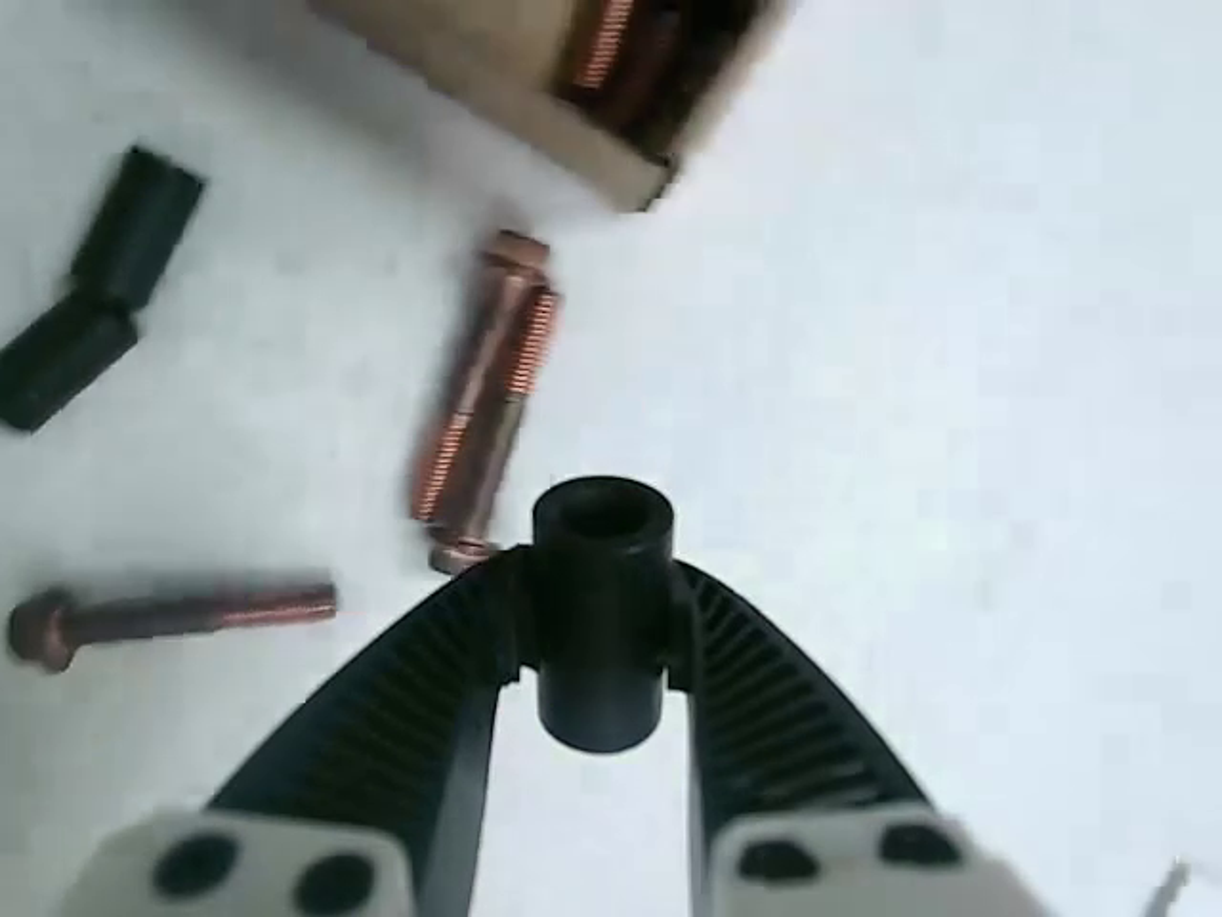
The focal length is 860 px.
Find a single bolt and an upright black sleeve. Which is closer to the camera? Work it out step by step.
Single bolt: pixel (172, 618), depth ≈ 20.6 cm
Upright black sleeve: pixel (604, 556), depth ≈ 11.8 cm
Comparison: 11.8 < 20.6
Answer: upright black sleeve
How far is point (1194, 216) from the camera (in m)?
0.229
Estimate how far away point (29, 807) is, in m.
0.218
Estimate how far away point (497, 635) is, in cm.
11.7
